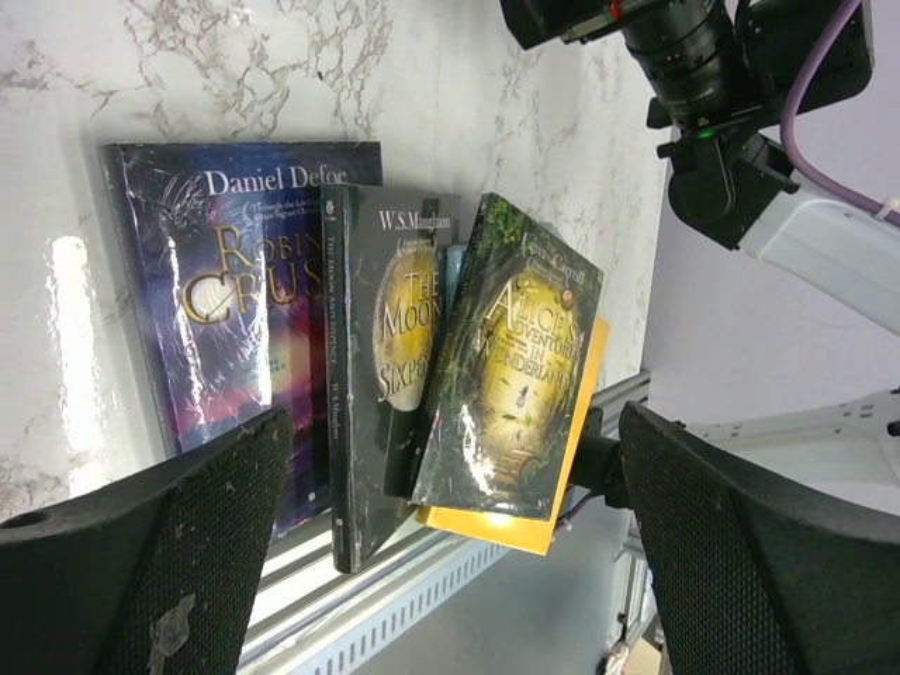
Input: Which way is the blue book at pixel (220,221) from the fingertips, left or right, and how far? Roughly is fine.
Output: Roughly 4 in left.
Input: How far does the TCP still need to travel forward to reach the level of the blue book at pixel (220,221)? Roughly is fine.
Output: 5 in more.
